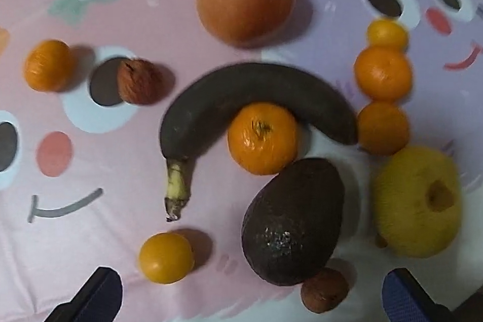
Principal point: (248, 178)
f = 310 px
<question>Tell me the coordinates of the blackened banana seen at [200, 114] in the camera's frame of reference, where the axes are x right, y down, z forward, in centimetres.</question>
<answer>[-3.0, -4.2, 18.8]</answer>
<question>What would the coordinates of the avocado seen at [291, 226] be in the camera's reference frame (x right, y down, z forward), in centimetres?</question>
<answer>[2.2, 2.3, 16.5]</answer>
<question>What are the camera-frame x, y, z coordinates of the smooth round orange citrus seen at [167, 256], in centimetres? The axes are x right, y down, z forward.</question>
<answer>[-4.9, 4.4, 18.1]</answer>
